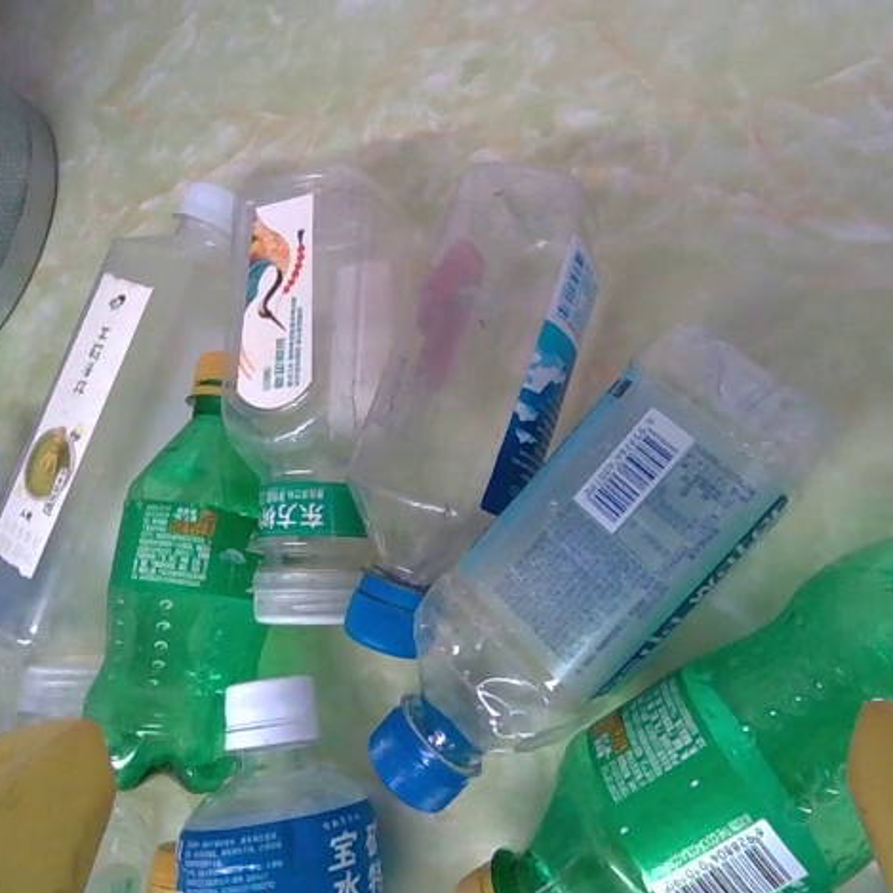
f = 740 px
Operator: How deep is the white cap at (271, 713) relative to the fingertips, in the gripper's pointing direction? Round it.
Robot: Around 12 cm
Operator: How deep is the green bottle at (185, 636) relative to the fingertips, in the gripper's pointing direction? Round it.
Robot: Around 14 cm
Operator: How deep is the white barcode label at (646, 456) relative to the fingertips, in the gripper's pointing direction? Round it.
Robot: Around 11 cm
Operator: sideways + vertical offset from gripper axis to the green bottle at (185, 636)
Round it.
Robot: Left by 10 cm, down by 9 cm
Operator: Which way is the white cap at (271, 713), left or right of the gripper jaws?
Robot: Left
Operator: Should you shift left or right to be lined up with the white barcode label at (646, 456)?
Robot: Right
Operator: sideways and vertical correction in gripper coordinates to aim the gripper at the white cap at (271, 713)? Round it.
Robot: Left by 6 cm, down by 11 cm
